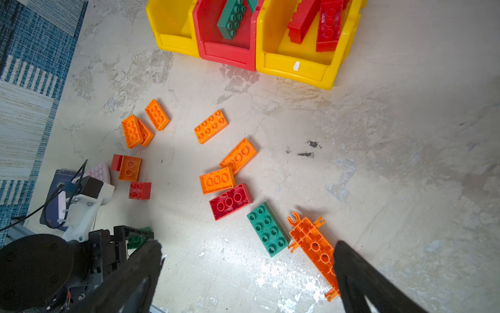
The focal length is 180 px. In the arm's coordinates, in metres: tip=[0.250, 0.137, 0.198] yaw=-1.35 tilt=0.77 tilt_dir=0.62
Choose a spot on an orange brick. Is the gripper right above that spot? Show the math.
Orange brick: pixel (216, 123)
Where the gripper would land: (287, 219)
Offset right in the image ≈ -0.119 m
Offset up in the image ≈ 0.153 m
Image right, in the arm's axes = (cos(yaw), sin(yaw)) = (cos(-1.35), sin(-1.35)) = (0.219, -0.976)
Image up, in the arm's axes = (-sin(yaw), cos(yaw)) = (0.976, 0.219)
Move = offset right * image right + offset up * image up = -0.119 * (0.219, -0.976) + 0.153 * (0.976, 0.219) = (0.123, 0.150) m
New position = tip + move = (0.250, 0.137) + (0.123, 0.150) = (0.373, 0.287) m
Length of the move = sqrt(0.123^2 + 0.150^2) = 0.194 m
Lined up (within 0.02 m)? 0.194 >= 0.02, so no
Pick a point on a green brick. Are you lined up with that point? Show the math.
Green brick: pixel (268, 228)
Where the gripper would land: (287, 219)
Offset right in the image ≈ -0.027 m
Offset up in the image ≈ -0.011 m
Image right, in the arm's axes = (cos(yaw), sin(yaw)) = (cos(-1.35), sin(-1.35)) = (0.219, -0.976)
Image up, in the arm's axes = (-sin(yaw), cos(yaw)) = (0.976, 0.219)
Move = offset right * image right + offset up * image up = -0.027 * (0.219, -0.976) + (-0.011) * (0.976, 0.219) = (-0.017, 0.024) m
New position = tip + move = (0.250, 0.137) + (-0.017, 0.024) = (0.233, 0.161) m
Length of the move = sqrt((-0.017)^2 + 0.024^2) = 0.029 m
Lined up (within 0.02 m)? 0.029 >= 0.02, so no
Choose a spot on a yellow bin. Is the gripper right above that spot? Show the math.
Yellow bin: pixel (285, 59)
Where the gripper would land: (287, 219)
Offset right in the image ≈ 0.015 m
Offset up in the image ≈ 0.211 m
Image right, in the arm's axes = (cos(yaw), sin(yaw)) = (cos(-1.35), sin(-1.35)) = (0.219, -0.976)
Image up, in the arm's axes = (-sin(yaw), cos(yaw)) = (0.976, 0.219)
Move = offset right * image right + offset up * image up = 0.015 * (0.219, -0.976) + 0.211 * (0.976, 0.219) = (0.209, 0.032) m
New position = tip + move = (0.250, 0.137) + (0.209, 0.032) = (0.459, 0.169) m
Length of the move = sqrt(0.209^2 + 0.032^2) = 0.211 m
Lined up (within 0.02 m)? 0.211 >= 0.02, so no
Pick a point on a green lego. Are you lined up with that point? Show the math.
Green lego: pixel (231, 16)
Where the gripper would land: (287, 219)
Offset right in the image ≈ -0.076 m
Offset up in the image ≈ 0.328 m
Image right, in the arm's axes = (cos(yaw), sin(yaw)) = (cos(-1.35), sin(-1.35)) = (0.219, -0.976)
Image up, in the arm's axes = (-sin(yaw), cos(yaw)) = (0.976, 0.219)
Move = offset right * image right + offset up * image up = -0.076 * (0.219, -0.976) + 0.328 * (0.976, 0.219) = (0.303, 0.146) m
New position = tip + move = (0.250, 0.137) + (0.303, 0.146) = (0.553, 0.283) m
Length of the move = sqrt(0.303^2 + 0.146^2) = 0.336 m
Lined up (within 0.02 m)? 0.336 >= 0.02, so no
